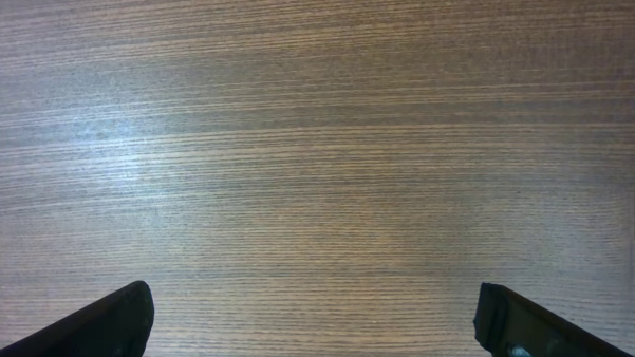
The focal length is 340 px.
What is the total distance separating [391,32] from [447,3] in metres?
0.04

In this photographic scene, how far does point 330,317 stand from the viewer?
0.763 ft

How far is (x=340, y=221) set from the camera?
231mm

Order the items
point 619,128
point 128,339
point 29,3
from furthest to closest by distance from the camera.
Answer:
1. point 29,3
2. point 619,128
3. point 128,339

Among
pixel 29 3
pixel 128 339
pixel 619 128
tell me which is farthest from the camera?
pixel 29 3

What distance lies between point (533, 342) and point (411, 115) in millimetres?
171

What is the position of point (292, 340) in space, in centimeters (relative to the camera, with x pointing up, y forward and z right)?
(-11.1, 23.5, -1.7)

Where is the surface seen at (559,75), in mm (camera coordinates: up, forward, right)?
(67, 217, 156)

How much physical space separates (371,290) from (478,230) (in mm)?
81

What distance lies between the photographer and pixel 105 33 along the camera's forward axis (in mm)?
241

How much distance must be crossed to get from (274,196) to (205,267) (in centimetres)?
6.9

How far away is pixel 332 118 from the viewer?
0.23 m

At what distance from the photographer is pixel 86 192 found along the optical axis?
0.24 m

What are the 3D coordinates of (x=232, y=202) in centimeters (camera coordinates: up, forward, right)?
(-1.6, 23.6, -5.8)

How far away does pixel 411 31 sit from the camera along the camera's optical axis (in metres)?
0.22

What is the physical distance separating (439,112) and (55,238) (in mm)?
284

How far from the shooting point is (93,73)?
24.3cm

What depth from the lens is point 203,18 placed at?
0.23m

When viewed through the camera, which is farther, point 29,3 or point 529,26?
point 29,3

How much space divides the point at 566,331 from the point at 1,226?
33.6 centimetres

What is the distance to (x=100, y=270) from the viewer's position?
0.24m

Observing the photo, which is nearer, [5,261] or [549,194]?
[549,194]

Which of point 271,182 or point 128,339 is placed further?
point 271,182
